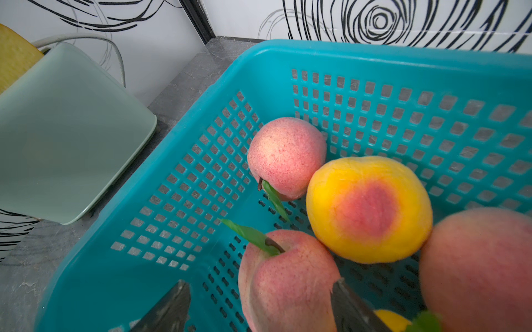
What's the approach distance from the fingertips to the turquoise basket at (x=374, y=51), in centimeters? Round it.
7 centimeters

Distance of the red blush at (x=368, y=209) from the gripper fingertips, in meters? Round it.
0.07 meters

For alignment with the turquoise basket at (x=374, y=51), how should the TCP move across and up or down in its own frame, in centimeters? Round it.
7 centimeters to the right, then 10 centimeters up

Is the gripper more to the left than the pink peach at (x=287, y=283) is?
yes

